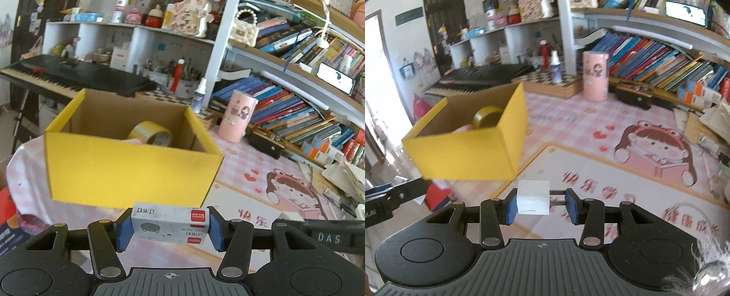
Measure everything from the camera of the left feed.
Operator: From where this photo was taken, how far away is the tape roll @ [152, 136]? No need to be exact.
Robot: 15 inches
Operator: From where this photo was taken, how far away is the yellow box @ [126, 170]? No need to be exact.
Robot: 10 inches
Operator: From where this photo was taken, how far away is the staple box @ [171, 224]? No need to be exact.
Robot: 5 inches
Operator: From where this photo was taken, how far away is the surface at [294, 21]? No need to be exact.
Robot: 23 inches
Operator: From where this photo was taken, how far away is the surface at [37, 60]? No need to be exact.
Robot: 37 inches
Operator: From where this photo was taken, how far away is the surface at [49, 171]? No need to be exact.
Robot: 9 inches
